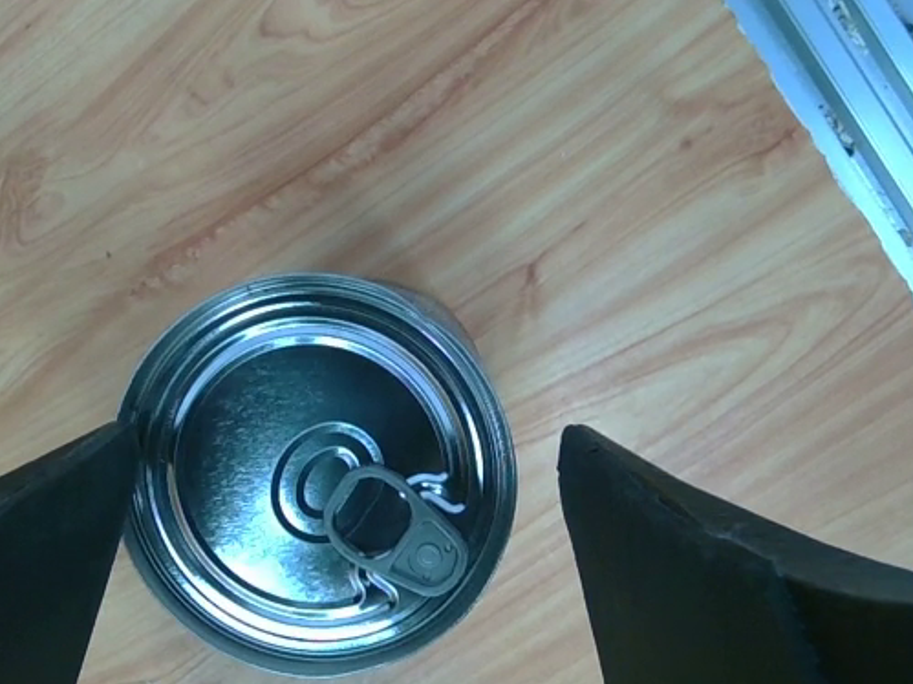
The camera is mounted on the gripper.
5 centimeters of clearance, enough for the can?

No

